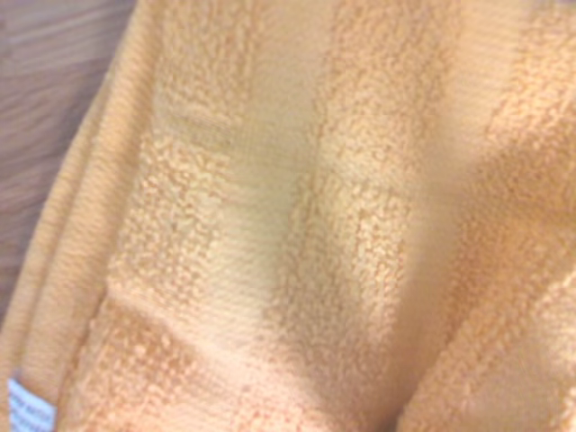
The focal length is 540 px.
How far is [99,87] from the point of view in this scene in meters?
0.15

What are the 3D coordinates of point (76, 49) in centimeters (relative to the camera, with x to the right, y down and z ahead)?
(-5.9, -4.6, 14.7)

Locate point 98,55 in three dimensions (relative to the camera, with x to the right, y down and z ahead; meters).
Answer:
(-0.053, -0.044, 0.147)

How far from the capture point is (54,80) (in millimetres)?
148

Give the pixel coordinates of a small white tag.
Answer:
(30, 405)

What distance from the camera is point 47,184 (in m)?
0.15

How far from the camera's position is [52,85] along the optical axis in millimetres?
148

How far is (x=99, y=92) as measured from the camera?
0.15m

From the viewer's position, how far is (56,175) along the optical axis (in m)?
0.15

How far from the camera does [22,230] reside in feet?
0.50

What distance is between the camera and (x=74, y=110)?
14.8 cm
